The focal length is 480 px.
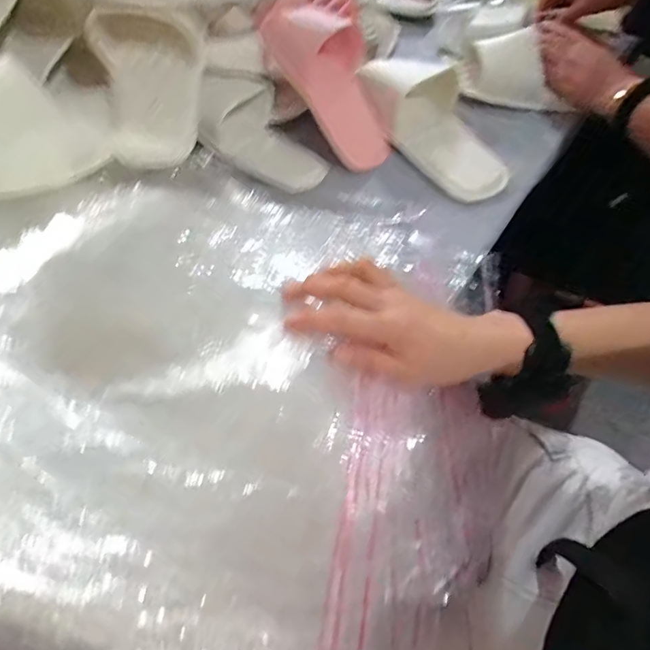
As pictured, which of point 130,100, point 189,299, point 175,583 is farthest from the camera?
point 130,100

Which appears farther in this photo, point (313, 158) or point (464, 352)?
point (313, 158)

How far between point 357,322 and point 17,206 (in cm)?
29.1

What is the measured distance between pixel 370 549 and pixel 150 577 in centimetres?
13.8

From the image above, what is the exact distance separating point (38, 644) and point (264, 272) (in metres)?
0.29

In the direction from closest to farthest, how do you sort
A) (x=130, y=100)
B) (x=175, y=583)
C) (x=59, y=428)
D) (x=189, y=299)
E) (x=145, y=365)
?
(x=175, y=583) → (x=59, y=428) → (x=145, y=365) → (x=189, y=299) → (x=130, y=100)

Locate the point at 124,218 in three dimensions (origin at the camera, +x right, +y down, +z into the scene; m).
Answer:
(-0.166, -0.088, 0.393)

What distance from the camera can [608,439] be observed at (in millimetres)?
1048

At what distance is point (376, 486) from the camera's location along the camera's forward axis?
33.5 cm

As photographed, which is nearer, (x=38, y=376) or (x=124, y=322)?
(x=38, y=376)

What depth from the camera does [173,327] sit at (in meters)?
0.37

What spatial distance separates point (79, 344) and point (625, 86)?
675mm

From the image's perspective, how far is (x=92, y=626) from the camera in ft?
0.80

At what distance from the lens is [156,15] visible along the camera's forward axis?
17.27 inches

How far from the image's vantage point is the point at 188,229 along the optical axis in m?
0.40

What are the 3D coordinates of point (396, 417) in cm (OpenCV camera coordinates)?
(5.5, 7.2, 36.8)

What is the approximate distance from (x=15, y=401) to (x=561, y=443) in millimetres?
510

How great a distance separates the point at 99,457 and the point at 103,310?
11.4 cm

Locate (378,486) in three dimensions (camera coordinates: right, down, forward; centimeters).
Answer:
(3.7, 11.4, 33.5)

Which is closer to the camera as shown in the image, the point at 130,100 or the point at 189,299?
the point at 189,299

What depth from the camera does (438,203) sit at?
55.0cm

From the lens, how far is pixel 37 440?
292 millimetres

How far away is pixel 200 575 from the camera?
0.27m
